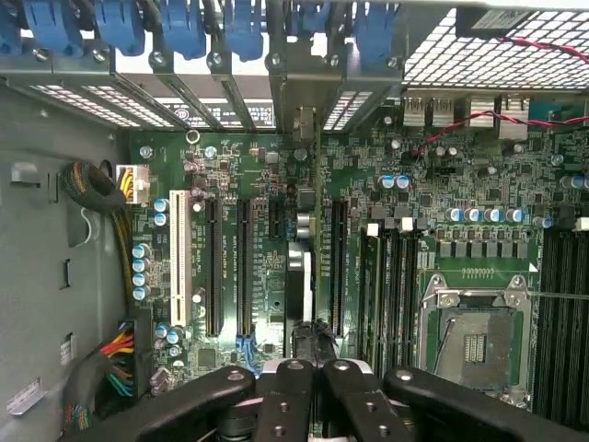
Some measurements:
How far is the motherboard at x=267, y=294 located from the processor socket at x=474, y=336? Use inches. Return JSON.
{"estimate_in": 5.6}

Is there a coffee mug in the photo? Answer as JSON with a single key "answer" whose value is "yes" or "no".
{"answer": "no"}

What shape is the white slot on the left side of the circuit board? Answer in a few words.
A long, narrow rectangle

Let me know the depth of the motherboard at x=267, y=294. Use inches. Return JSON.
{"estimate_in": 9.5}

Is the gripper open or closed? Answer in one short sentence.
The gripper is closed, or very nearly so.

